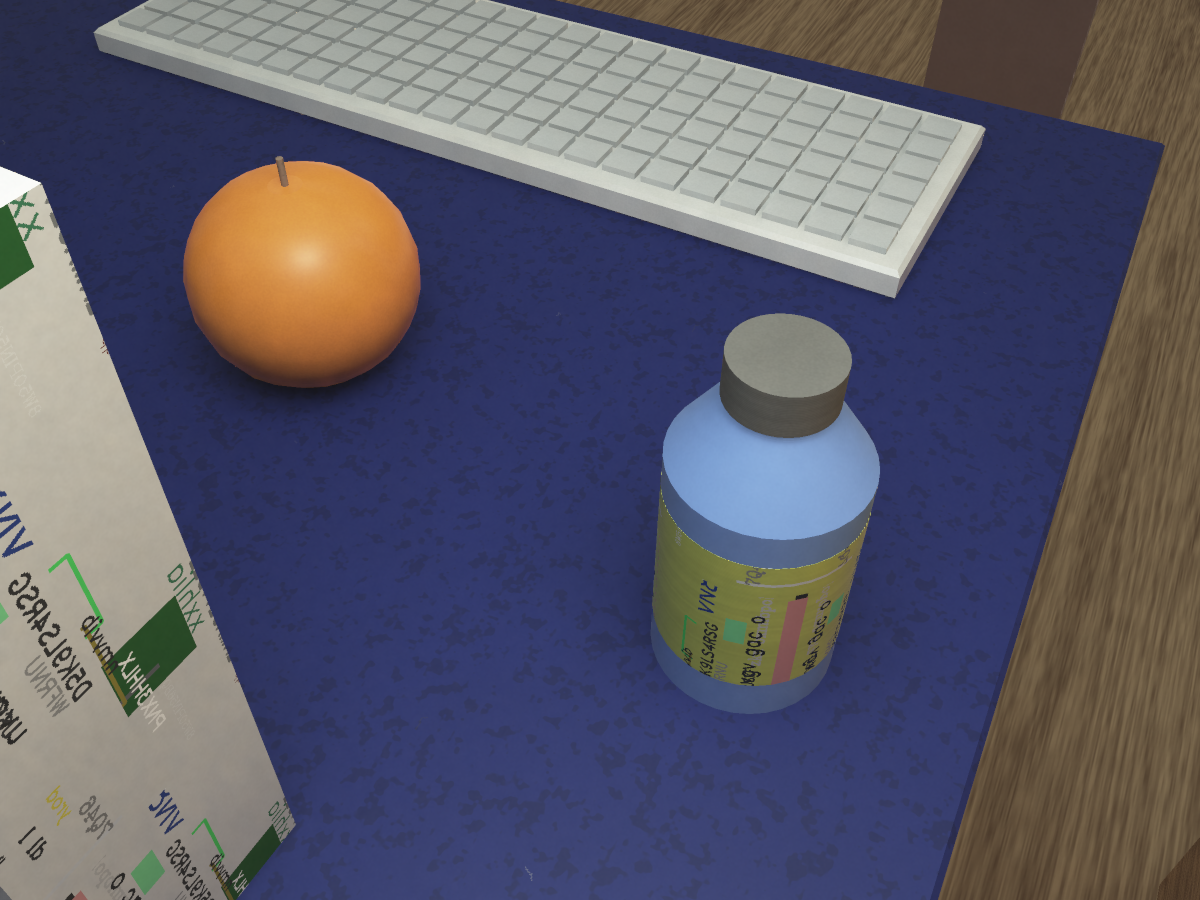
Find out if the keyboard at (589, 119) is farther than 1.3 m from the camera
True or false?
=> false
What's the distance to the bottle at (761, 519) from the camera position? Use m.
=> 0.275
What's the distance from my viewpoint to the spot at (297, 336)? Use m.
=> 0.381
